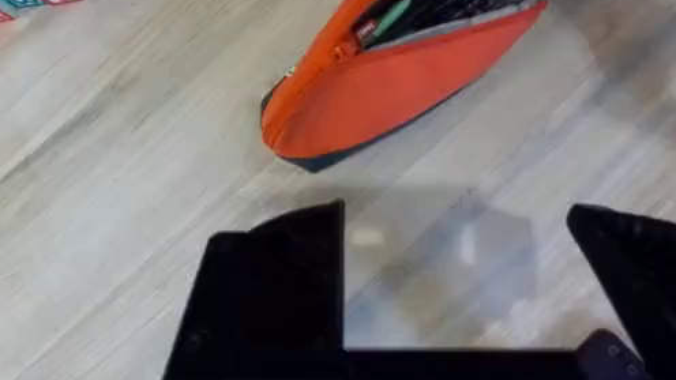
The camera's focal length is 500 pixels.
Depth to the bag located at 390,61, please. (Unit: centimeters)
33.3
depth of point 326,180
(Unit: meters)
0.415
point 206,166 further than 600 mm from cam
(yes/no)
No
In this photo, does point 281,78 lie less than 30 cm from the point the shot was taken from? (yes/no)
No
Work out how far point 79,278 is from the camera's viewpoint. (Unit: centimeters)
41.8
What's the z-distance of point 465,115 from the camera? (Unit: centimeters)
41.4
